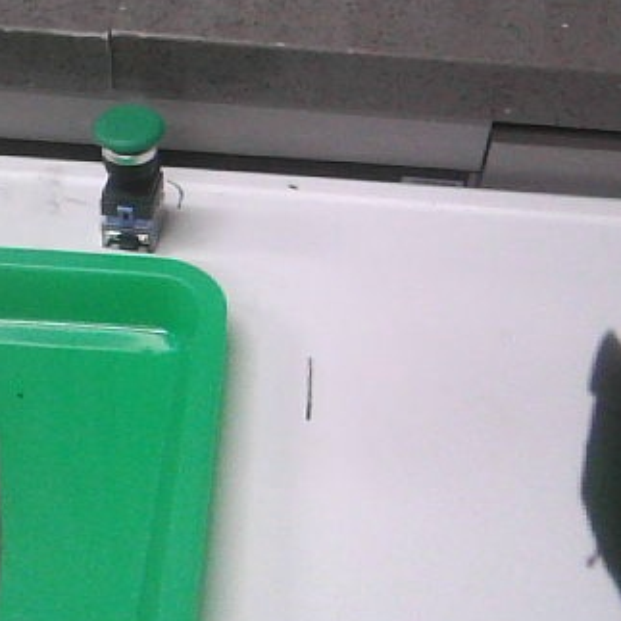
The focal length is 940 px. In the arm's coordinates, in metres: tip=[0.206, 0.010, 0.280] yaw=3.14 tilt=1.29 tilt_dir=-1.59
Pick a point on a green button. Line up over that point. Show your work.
Green button: at (125, 129)
Going straight down, the gripper lands: below the picture
Error right in the picture: about -0.072 m
Error up in the picture: about 0.342 m
Picture right, in the arm's axes = (cos(yaw), sin(yaw)) = (cos(3.14), sin(3.14)) = (-1.000, 0.002)
Picture up, in the arm's axes = (-sin(yaw), cos(yaw)) = (-0.002, -1.000)
Move = error right * picture right + error up * picture up = -0.072 * (-1.000, 0.002) + 0.342 * (-0.002, -1.000) = (0.071, -0.342) m
Goal = tip + move = (0.206, 0.010) + (0.071, -0.342) = (0.277, -0.332) m
Distance to move = sqrt(0.071^2 + (-0.342)^2) = 0.349 m
Lined up before the move (within 0.02 m)? 0.349 >= 0.02, so no
